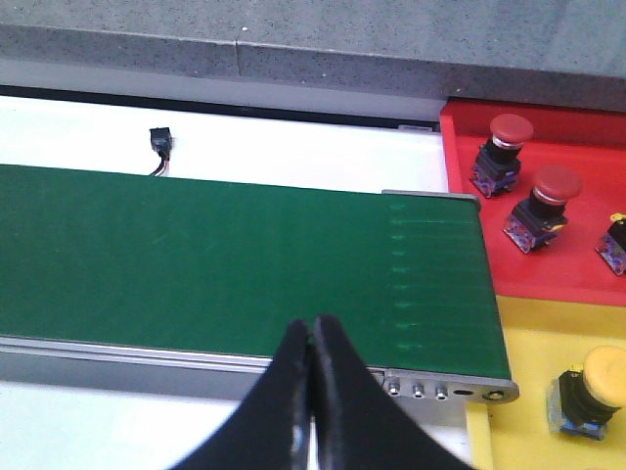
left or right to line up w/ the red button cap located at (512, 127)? Confirmed: right.
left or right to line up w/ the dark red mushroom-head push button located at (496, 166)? Confirmed: right.
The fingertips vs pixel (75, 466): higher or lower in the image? The fingertips are higher in the image.
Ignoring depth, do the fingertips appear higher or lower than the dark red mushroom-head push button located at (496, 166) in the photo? In the photo, the fingertips appear lower than the dark red mushroom-head push button located at (496, 166).
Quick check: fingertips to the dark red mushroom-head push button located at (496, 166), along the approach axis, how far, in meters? 0.347 meters in the pointing direction.
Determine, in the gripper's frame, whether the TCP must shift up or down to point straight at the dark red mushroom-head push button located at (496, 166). Move down.
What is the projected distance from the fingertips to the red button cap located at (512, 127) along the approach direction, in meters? 0.337 meters ahead.
